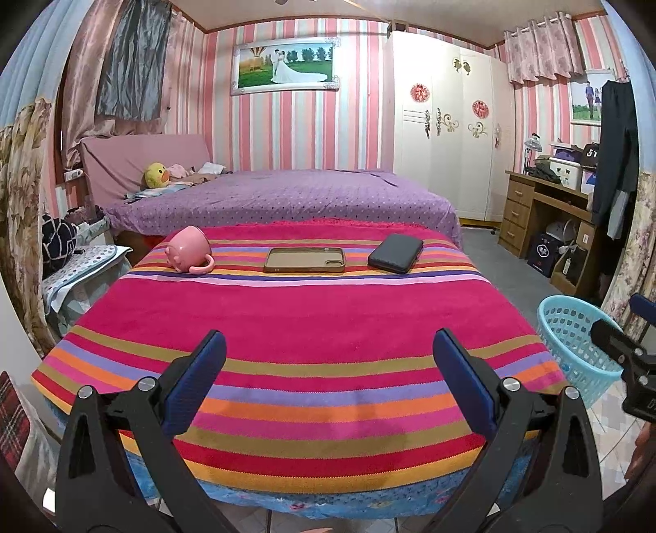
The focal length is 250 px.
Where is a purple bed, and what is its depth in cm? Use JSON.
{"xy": [287, 197], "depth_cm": 120.4}
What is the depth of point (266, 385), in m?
0.224
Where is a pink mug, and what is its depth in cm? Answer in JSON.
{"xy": [190, 248], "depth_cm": 41.1}
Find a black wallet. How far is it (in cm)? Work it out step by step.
Pixel: (396, 252)
Edges: (376, 248), (418, 258)
Apparent span = sqrt((418 - 376)^2 + (258 - 248)^2) = 43 px
Actual span ≈ 8.4 cm
Distance = focal length * actual span / apparent span = 250 * 8.4 / 43 = 48.8 cm
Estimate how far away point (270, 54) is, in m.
2.286
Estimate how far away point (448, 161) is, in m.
2.313
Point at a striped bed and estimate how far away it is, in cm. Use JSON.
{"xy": [304, 336], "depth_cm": 29.1}
